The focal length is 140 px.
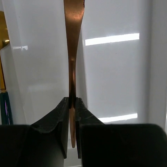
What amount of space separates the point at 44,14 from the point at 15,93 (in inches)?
4.43

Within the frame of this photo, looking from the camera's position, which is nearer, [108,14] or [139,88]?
[108,14]

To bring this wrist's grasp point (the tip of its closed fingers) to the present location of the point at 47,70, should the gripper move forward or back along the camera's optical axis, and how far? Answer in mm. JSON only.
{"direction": "forward", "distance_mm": 39}

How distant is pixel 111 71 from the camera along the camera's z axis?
200mm

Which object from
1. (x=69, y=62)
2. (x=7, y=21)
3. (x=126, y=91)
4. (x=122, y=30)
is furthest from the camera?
(x=126, y=91)

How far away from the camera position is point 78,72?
19.2cm

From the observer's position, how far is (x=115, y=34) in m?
0.189

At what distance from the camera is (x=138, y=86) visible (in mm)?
211

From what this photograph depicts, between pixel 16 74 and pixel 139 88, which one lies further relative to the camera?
pixel 139 88

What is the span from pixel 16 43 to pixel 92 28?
0.333 ft

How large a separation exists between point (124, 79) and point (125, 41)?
54 millimetres

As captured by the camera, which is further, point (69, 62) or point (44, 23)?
point (44, 23)

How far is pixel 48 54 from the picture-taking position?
7.20 inches

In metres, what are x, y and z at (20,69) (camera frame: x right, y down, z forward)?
(-0.086, -0.019, 0.181)

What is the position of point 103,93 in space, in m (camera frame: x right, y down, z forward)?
(0.030, 0.014, 0.206)

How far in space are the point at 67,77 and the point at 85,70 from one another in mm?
27

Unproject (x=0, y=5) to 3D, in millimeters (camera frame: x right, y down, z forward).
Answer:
(-102, -96, 162)

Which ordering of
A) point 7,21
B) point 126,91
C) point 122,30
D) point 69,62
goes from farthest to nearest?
1. point 126,91
2. point 122,30
3. point 7,21
4. point 69,62

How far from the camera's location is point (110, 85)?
0.205 m

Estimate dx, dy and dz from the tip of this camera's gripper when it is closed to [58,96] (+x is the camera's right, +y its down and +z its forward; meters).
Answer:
(-0.024, 0.001, 0.049)

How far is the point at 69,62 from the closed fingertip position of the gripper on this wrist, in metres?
0.046

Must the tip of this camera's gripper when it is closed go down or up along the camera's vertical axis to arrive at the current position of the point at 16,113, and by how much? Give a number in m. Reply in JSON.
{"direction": "down", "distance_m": 0.026}

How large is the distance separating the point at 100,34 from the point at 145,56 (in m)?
0.074

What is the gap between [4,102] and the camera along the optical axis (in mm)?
178

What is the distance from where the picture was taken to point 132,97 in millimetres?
214

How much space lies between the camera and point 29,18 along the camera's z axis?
0.558 ft

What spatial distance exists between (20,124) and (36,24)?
0.470ft
